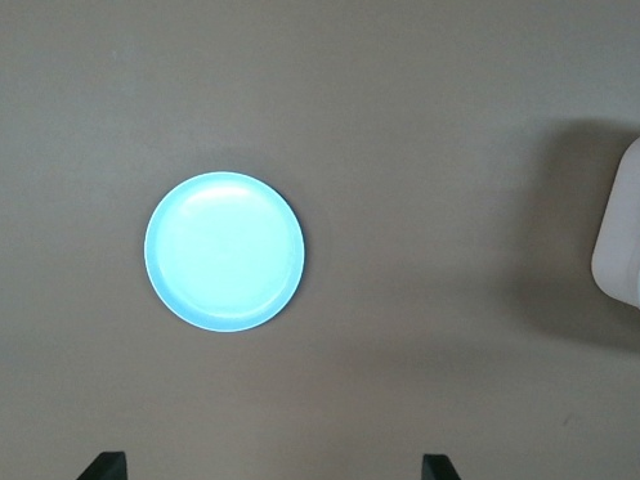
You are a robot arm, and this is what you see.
Q1. Could you tell me the width of the blue plate?
(A) 128 millimeters
(B) 185 millimeters
A1. B

Q2. Guess how far the blue plate is from the lens.
(A) 590 millimeters
(B) 151 millimeters
(C) 77 millimeters
(D) 299 millimeters
A2. A

